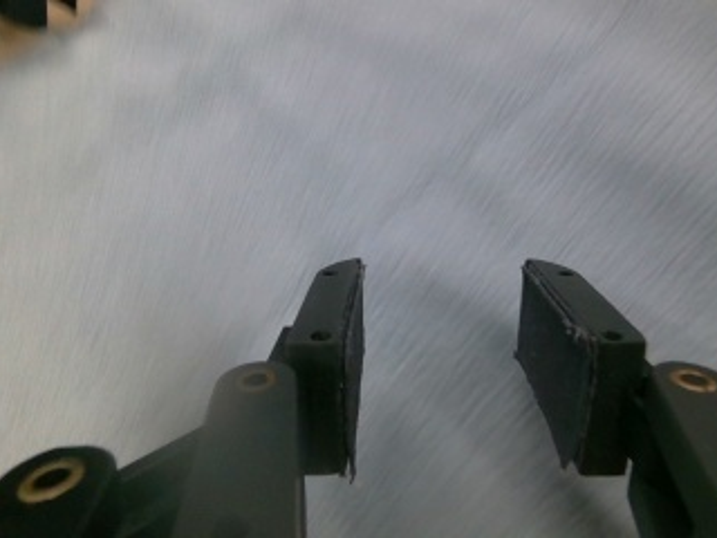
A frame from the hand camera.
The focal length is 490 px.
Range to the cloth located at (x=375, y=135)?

Its depth is about 197 millimeters.

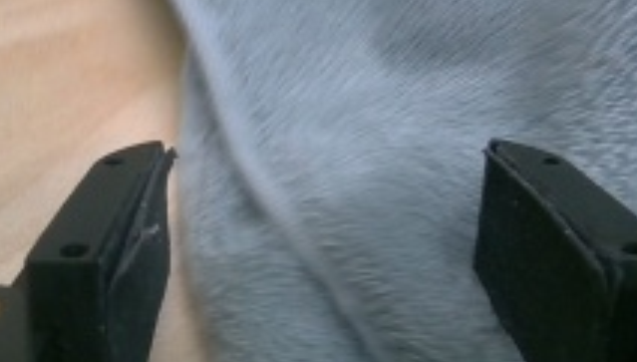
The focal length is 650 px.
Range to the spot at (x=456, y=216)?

Its depth is about 117 millimeters.

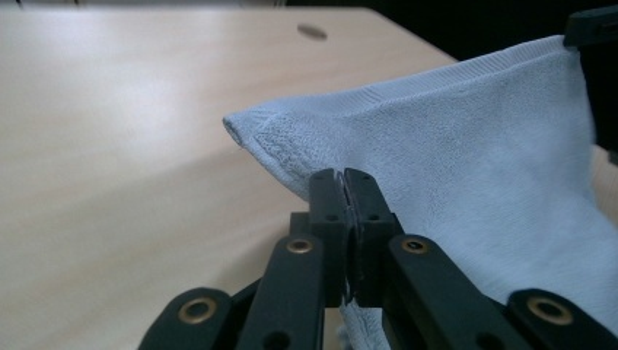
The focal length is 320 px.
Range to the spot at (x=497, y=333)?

Its depth is about 49 millimeters.

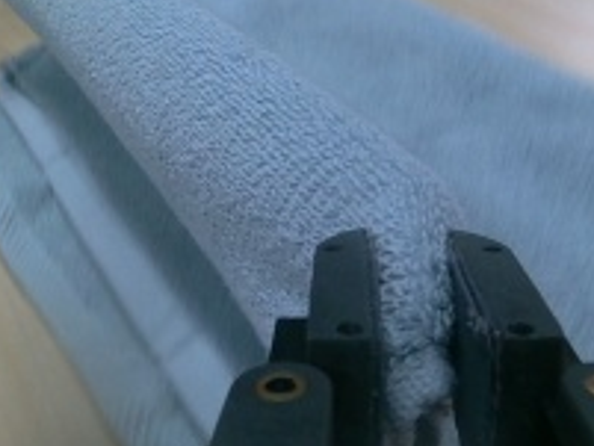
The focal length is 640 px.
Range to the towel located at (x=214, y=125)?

Its depth is about 161 millimeters.

